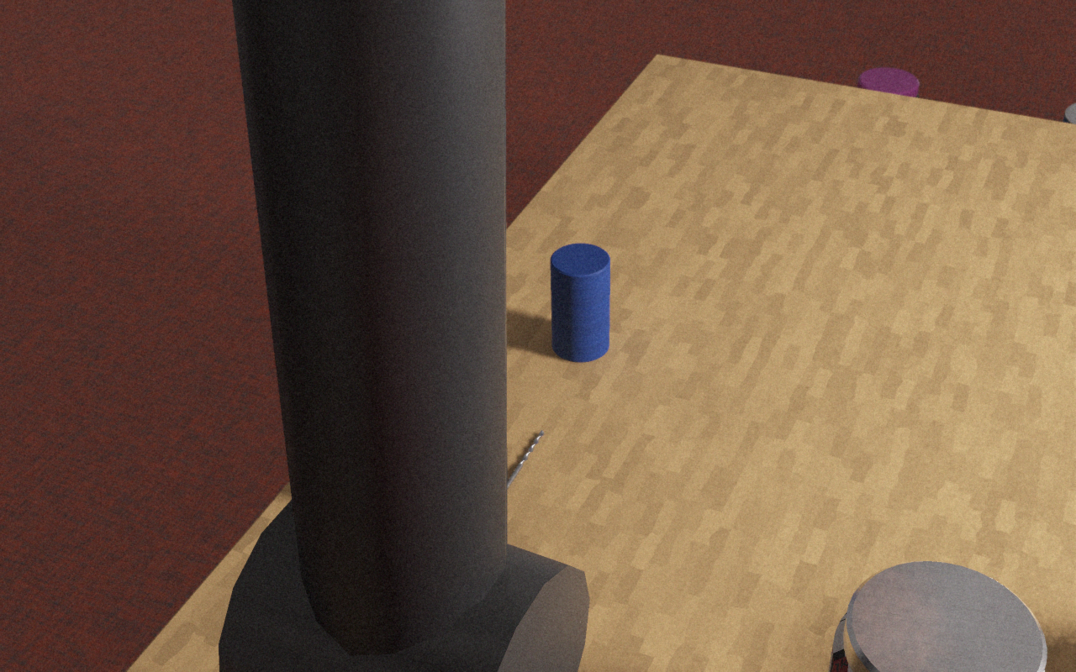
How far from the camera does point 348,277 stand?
39.2 centimetres

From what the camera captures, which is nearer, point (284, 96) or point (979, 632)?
point (284, 96)

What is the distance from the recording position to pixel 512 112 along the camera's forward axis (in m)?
3.086

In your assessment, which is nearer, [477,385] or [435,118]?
[435,118]

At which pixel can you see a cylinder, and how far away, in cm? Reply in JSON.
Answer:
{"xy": [580, 301], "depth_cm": 80.0}

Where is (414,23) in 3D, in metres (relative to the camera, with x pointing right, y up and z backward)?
(-0.033, 0.083, -0.351)

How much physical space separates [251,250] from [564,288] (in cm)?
193.7

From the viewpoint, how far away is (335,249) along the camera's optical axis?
387 millimetres

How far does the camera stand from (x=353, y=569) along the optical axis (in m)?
0.458

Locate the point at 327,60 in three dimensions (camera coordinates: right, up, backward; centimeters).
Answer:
(-5.7, 7.4, -35.5)

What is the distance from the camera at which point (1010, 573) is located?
681 millimetres

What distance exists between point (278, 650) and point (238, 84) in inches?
114.52

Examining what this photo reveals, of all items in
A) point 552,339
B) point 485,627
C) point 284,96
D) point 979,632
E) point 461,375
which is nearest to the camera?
point 284,96

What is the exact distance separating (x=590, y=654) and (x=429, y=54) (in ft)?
1.223

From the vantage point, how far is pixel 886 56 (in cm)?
327.6

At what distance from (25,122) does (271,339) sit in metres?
1.126

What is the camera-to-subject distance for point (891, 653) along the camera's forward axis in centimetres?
51.5

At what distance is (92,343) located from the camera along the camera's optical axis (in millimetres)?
2404
